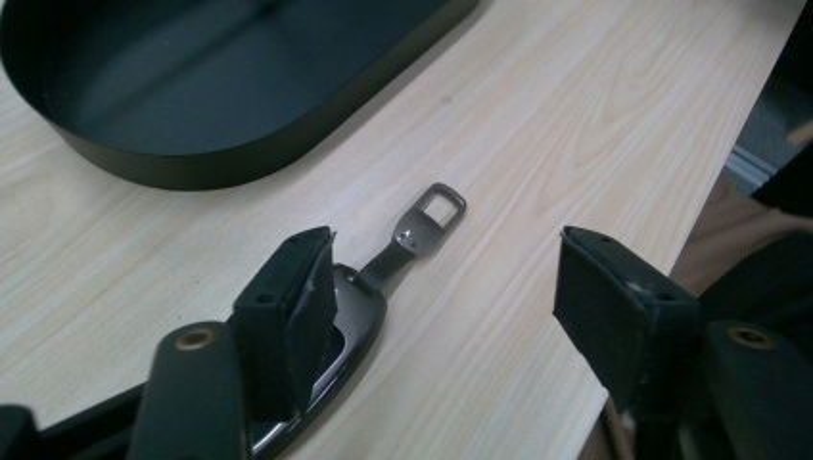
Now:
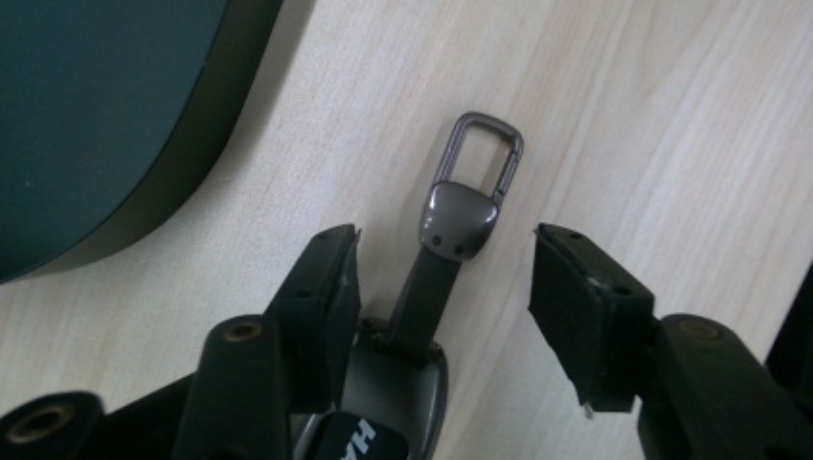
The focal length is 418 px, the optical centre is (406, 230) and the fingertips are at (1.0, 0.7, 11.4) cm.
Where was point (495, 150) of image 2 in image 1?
[449, 210]
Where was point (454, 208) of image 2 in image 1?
[418, 224]
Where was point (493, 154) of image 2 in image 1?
[448, 211]
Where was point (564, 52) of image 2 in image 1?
[499, 176]
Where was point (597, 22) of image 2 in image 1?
[519, 168]
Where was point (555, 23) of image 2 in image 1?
[496, 162]
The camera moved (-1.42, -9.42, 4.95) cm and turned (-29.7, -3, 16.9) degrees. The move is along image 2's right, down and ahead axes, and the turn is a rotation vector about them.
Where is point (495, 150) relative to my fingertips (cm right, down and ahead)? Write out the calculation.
Same point in image 1: (449, 210)
Lens distortion: small
Corrected for the turn = (449, 210) rotated by (29.7, 3, -16.9) degrees = (436, -52)
Disparity in y = -52 - 150 = -202 px
Pixels from centre = -52 - 230 = -282 px
Depth = (focal length × move down - pixels from centre × move ahead) / disparity = (418 × (-9.42) - (-282) × 4.95) / (-202) = (-3937.56 - (-1395.9)) / (-202) = -2541.66 / (-202) = 12.6 cm
Right of the camera = (x - centre x) × depth / focal length = (495 - 406) × 12.6 / 418 = 2.7 cm
Down from the camera = (y - centre y) × depth / focal length = (150 - 230) × 12.6 / 418 = -2.4 cm
From the fingertips = (right, down, depth) - fingertips = (2.7, -2.4, 12.6) - (1.0, 0.7, 11.4) = (1.7, -3.1, 1.2) cm
If I closed now, would that point be between the fingertips? no
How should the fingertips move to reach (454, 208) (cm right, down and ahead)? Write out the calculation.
Same point in image 1: (418, 224)
Lens distortion: small
Corrected for the turn = (418, 224) rotated by (29.7, 3, -16.9) degrees = (405, -21)
Disparity in y = -21 - 208 = -229 px
Pixels from centre = -21 - 230 = -251 px
Depth = (focal length × move down - pixels from centre × move ahead) / disparity = (418 × (-9.42) - (-251) × 4.95) / (-229) = (-3937.56 - (-1242.45)) / (-229) = -2695.11 / (-229) = 11.8 cm
Right of the camera = (x - centre x) × depth / focal length = (454 - 406) × 11.8 / 418 = 1.4 cm
Down from the camera = (y - centre y) × depth / focal length = (208 - 230) × 11.8 / 418 = -0.6 cm
From the fingertips = (right, down, depth) - fingertips = (1.4, -0.6, 11.8) - (1.0, 0.7, 11.4) = (0.4, -1.3, 0.4) cm
If I closed now, would that point be between the fingertips? maybe
